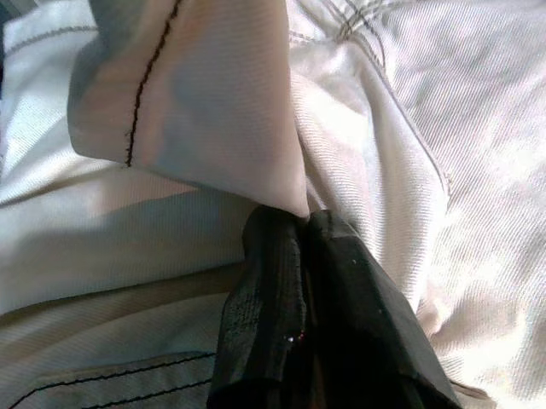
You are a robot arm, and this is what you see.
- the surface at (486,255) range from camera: 9.5 cm
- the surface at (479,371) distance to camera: 8.6 cm
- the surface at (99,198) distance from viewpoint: 10.1 cm
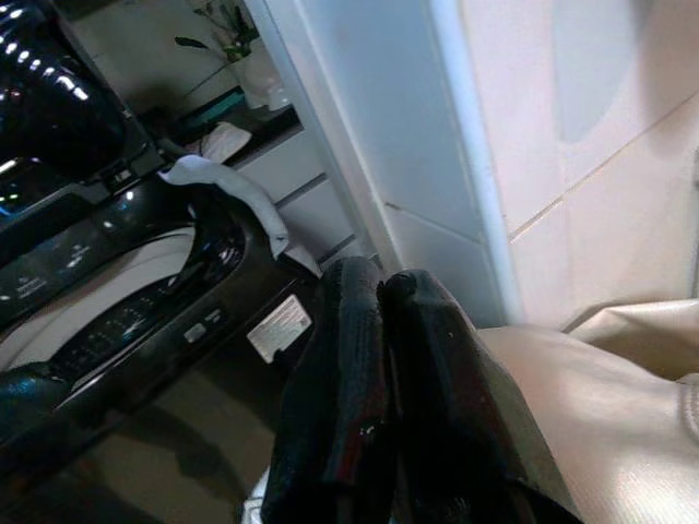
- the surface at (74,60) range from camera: 58.8 cm
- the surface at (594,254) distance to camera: 30.8 cm
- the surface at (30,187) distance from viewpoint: 60.0 cm
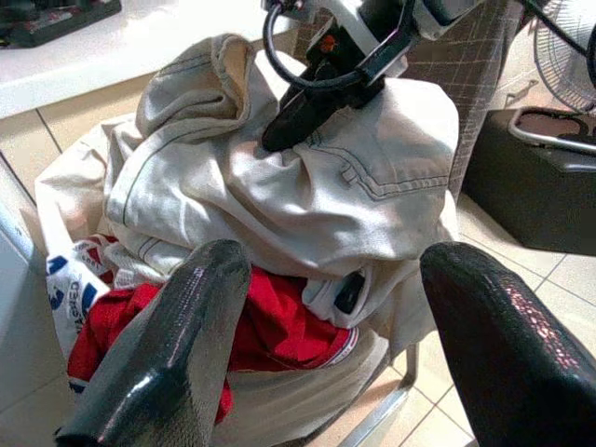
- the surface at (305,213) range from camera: 25.1 cm
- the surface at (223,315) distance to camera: 8.0 cm
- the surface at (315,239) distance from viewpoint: 26.1 cm
